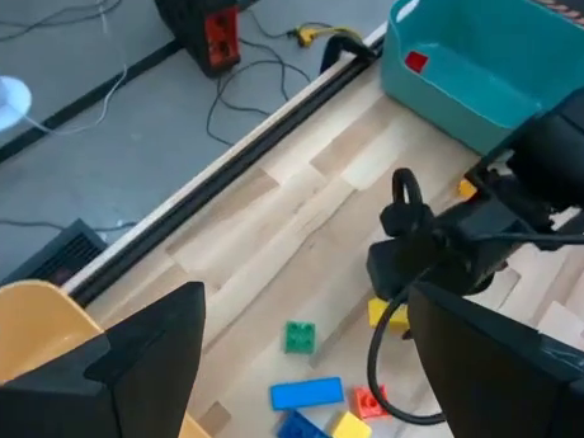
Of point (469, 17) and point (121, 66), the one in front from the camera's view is point (469, 17).
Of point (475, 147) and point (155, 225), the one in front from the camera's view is point (155, 225).
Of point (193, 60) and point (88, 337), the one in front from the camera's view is point (88, 337).
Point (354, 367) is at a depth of 18 inches.
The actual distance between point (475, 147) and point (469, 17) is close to 9 inches.
